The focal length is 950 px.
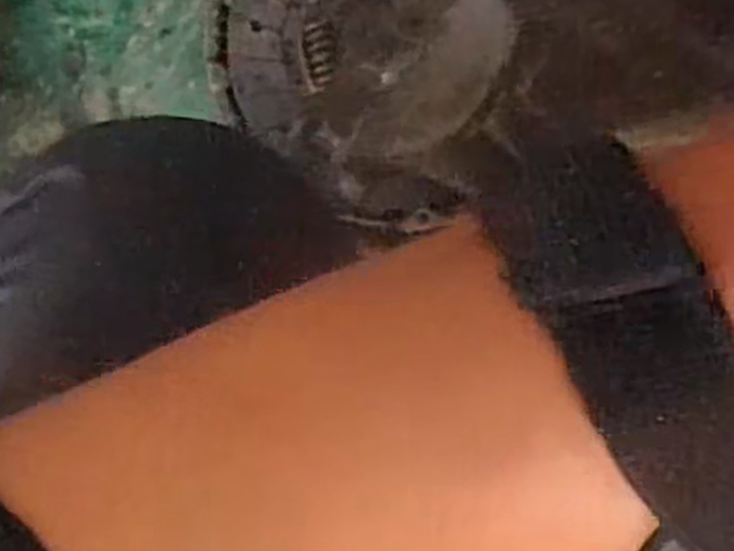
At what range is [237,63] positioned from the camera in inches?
25.03

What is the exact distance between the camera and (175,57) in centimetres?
67.5

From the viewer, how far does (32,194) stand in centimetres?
61.6

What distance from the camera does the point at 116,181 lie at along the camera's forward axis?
64.0 centimetres

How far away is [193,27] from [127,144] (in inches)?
3.92

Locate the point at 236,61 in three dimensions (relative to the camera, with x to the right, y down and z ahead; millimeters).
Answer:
(-90, -138, 635)

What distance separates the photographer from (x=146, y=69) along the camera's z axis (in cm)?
66.9

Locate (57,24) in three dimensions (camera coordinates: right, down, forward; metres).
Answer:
(-0.214, -0.171, 0.643)

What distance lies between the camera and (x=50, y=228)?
2.039 feet

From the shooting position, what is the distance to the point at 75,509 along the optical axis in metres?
0.14

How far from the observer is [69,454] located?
144mm

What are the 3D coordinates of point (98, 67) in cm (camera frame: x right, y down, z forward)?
(-18.9, -14.3, 65.5)

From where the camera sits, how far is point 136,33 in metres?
0.67
